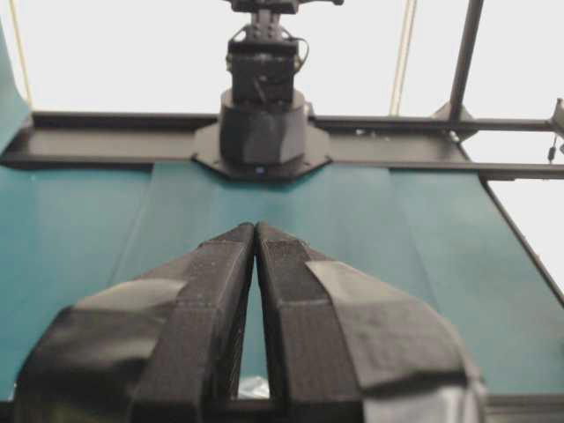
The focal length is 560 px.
Input: How far back from the lens is pixel <166, 178>?
1: 63.5 in
2: 29.2 in
3: 13.5 in
4: 6.2 in
Output: 2
Input: Find the depth of pixel <147, 122>.
1: 53.0 in
2: 81.4 in
3: 34.5 in
4: 125.1 in
Output: 3
Input: In three-dimensional space, how far apart are pixel <188, 70> and pixel <433, 122>?
1: 16.9 in
2: 7.9 in
Output: 1
Input: Could you estimate how far pixel <188, 70> is from the camera?
1: 39.0 in
2: 22.6 in
Output: 1
